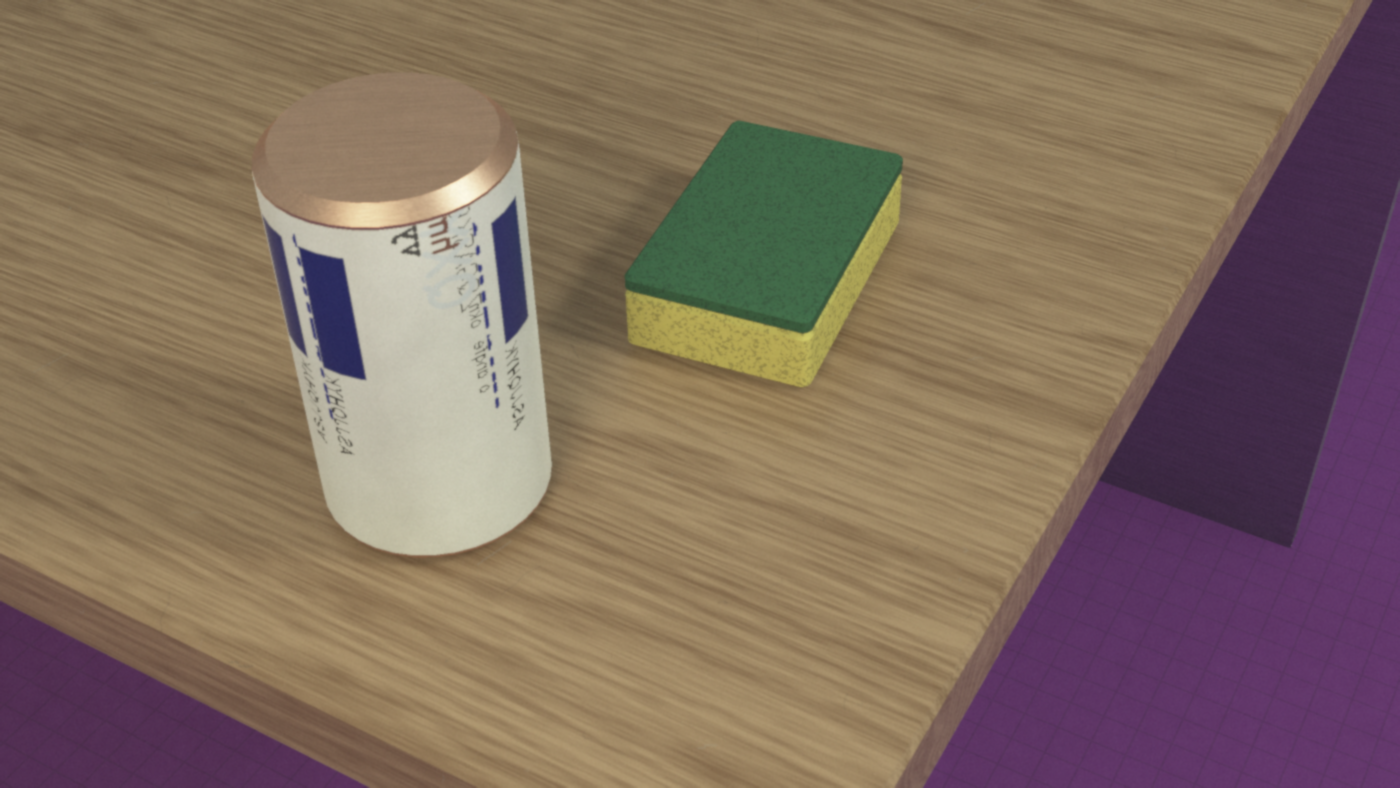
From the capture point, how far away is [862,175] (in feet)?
1.928

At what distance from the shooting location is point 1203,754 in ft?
3.886

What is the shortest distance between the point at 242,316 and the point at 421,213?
182 millimetres

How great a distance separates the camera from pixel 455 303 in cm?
44.3

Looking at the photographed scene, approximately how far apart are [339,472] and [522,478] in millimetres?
50

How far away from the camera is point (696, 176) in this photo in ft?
1.932

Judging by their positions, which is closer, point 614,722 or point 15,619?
point 614,722

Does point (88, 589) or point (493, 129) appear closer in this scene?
point (493, 129)

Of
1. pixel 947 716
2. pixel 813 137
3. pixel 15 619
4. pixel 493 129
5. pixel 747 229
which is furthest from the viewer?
pixel 15 619

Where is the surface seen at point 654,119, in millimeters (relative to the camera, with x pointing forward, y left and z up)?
(666, 17, 102)

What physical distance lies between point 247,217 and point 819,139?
20.1 centimetres

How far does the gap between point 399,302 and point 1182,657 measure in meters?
0.930

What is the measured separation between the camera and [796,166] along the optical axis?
1.943ft

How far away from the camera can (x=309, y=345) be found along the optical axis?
0.457 m

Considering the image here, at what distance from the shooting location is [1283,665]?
1239mm

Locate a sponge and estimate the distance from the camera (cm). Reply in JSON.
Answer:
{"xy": [765, 252], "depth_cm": 55.8}

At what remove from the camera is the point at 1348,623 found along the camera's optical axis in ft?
4.154

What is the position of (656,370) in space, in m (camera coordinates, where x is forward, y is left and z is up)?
(0.560, 0.014, 0.007)
